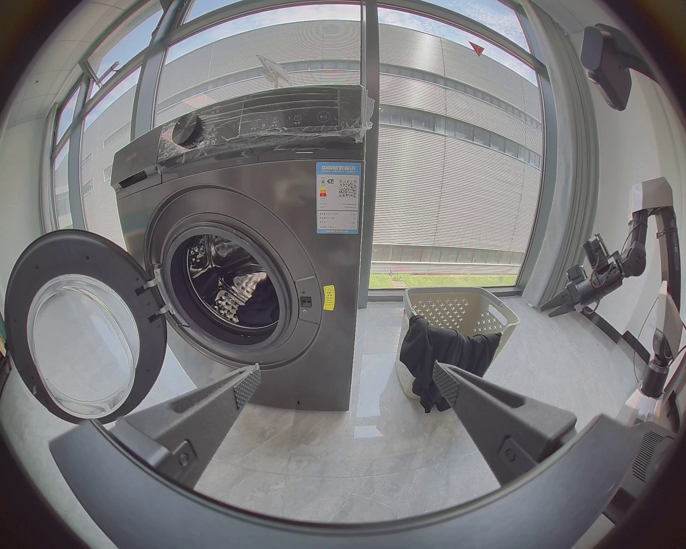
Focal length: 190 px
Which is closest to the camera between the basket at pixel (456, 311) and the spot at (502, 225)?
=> The basket at pixel (456, 311).
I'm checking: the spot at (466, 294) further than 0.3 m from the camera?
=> Yes.
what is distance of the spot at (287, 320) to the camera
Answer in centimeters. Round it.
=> 37 cm.
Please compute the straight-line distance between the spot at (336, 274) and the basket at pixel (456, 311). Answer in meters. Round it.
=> 0.63 m.
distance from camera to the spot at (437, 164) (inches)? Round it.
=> 36 in.
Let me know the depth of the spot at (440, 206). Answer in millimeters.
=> 1038 mm.
